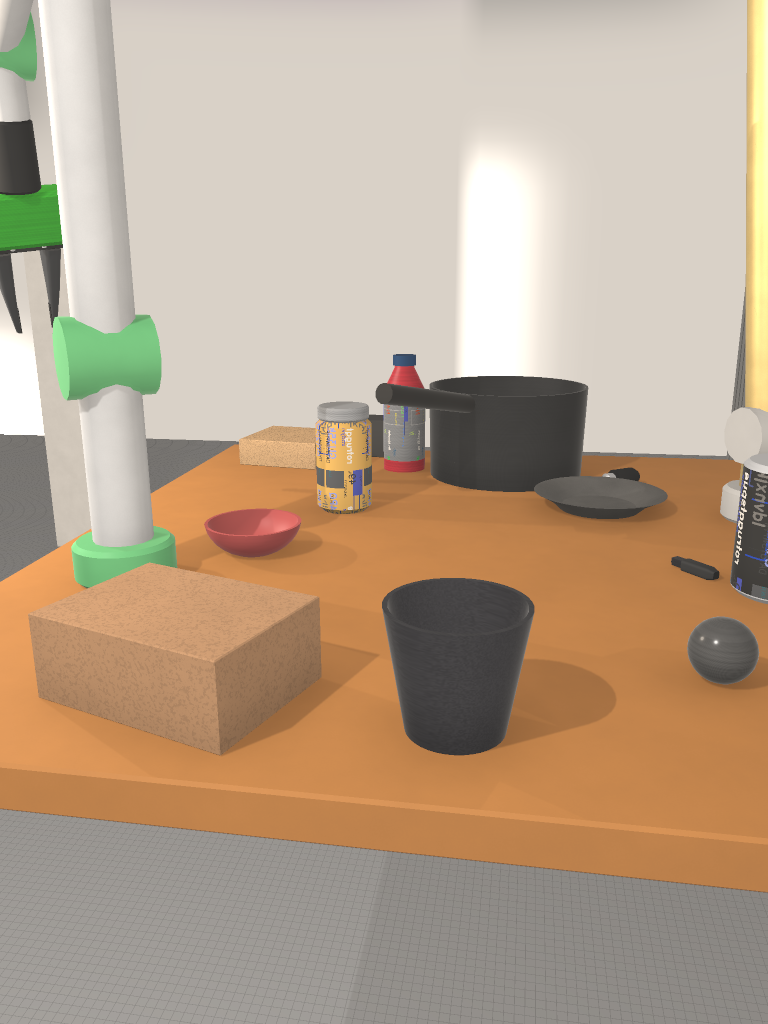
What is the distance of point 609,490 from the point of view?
98.1cm

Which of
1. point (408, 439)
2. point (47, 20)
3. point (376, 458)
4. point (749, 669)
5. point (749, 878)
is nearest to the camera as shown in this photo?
point (749, 878)

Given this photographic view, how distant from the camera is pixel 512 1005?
4.311 feet

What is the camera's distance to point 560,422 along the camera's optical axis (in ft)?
3.285

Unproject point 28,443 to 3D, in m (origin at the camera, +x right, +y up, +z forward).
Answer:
(-2.369, 0.456, 5.620)

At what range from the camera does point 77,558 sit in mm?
701

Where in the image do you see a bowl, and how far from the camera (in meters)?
[253,526], 0.834 meters

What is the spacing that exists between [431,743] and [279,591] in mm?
144

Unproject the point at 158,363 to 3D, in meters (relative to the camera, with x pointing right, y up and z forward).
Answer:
(-0.181, 0.119, 0.676)

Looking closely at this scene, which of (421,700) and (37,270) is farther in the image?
(37,270)

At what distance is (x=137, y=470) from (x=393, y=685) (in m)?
0.300

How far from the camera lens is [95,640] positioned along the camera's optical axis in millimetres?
488

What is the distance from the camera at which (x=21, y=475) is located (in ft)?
15.550

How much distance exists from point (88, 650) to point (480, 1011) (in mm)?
1112

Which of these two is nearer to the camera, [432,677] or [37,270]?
[432,677]

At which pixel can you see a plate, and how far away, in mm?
(600,496), 975 mm

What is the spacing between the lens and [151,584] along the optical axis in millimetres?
557

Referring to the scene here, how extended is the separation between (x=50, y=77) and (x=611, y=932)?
4.871 ft

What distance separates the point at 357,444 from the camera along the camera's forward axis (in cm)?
90.0
